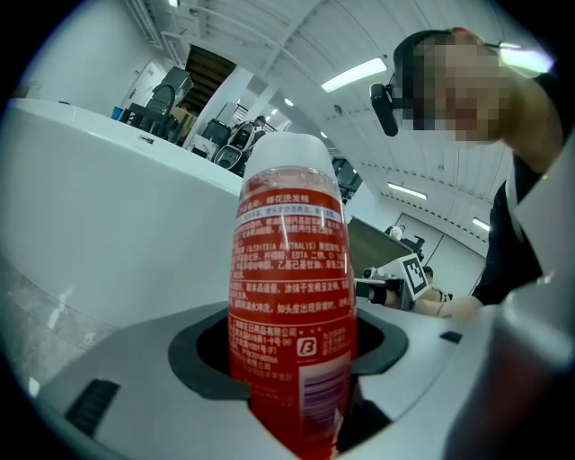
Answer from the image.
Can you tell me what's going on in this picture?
A wide-angle wrist or gripper camera looks up at a red bottle with a white cap, with a person whose face is blurred on the right and a bright, white-ceilinged room behind.
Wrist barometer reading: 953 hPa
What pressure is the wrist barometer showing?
The wrist barometer reads 953 hPa.
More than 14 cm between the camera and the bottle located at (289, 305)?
no
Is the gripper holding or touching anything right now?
Yes, it appears to have a red bottle with a white cap between its jaws.
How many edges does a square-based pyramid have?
A square-based pyramid has eight edges.
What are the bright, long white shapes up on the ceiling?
They are ceiling lights.
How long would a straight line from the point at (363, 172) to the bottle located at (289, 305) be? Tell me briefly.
Somewhere around 528.3 cm.
